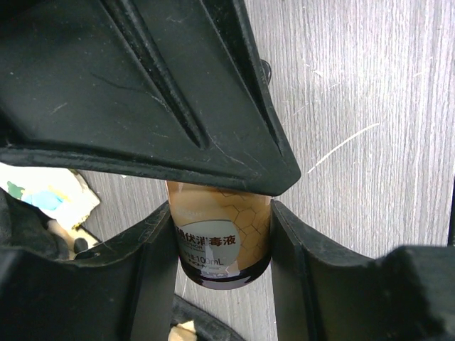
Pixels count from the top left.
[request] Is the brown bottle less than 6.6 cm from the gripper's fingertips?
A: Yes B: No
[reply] A
